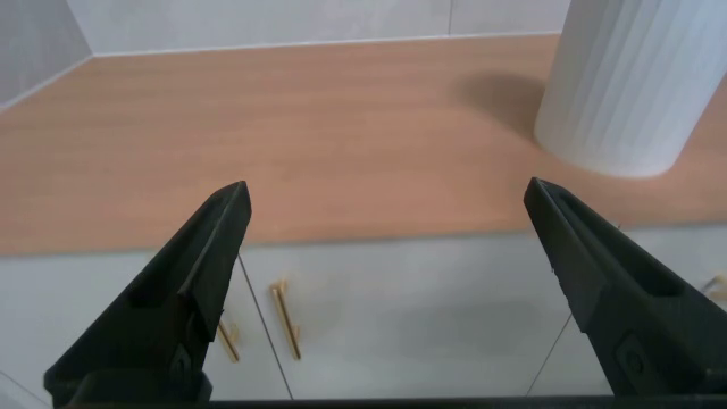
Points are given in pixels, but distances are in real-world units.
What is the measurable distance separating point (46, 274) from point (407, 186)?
0.380 metres

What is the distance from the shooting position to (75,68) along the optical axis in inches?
28.58

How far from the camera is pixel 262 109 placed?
0.547m

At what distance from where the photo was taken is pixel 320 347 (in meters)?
0.494

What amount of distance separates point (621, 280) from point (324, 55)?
0.767 m

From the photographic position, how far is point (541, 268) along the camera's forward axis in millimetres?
406

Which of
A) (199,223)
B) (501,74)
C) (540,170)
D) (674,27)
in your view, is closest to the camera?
(199,223)

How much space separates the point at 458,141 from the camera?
1.526 feet

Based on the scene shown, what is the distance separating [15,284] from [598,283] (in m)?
0.509

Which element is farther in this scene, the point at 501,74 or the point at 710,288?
the point at 501,74

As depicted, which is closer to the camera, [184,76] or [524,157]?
[524,157]

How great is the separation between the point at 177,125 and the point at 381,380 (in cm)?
49.0

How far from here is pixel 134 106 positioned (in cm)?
57.0

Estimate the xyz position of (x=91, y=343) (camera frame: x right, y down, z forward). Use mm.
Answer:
(-51, 25, 67)

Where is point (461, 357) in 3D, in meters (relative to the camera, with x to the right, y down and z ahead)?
(0.142, 0.222, 0.540)

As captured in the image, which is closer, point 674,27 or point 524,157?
point 674,27

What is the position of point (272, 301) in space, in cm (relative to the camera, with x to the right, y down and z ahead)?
(-10.6, 10.6, 41.3)

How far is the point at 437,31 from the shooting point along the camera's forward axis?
0.801 metres

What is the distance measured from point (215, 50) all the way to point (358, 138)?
1.712 feet

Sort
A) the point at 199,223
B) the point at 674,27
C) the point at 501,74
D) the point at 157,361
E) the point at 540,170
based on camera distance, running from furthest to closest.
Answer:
the point at 501,74
the point at 540,170
the point at 674,27
the point at 199,223
the point at 157,361

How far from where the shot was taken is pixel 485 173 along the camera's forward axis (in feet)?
1.333

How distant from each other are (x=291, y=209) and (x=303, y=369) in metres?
0.298

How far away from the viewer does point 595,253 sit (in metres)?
0.090
